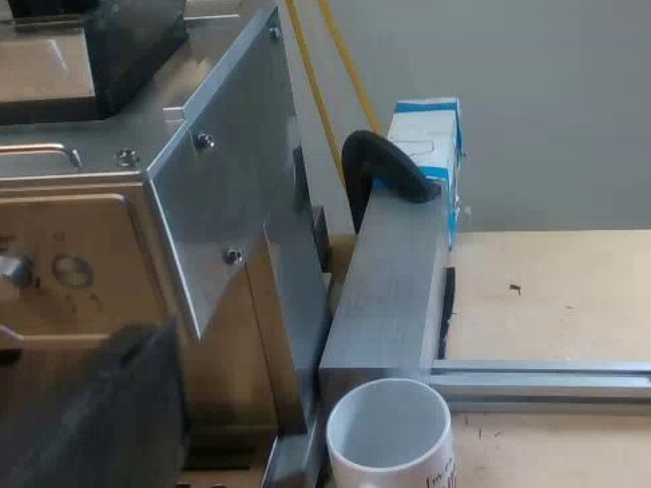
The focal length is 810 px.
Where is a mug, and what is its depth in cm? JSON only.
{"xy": [388, 435], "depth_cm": 56.3}
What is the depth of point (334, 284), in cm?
74.8
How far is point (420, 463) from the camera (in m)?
0.49
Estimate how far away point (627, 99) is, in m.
1.19
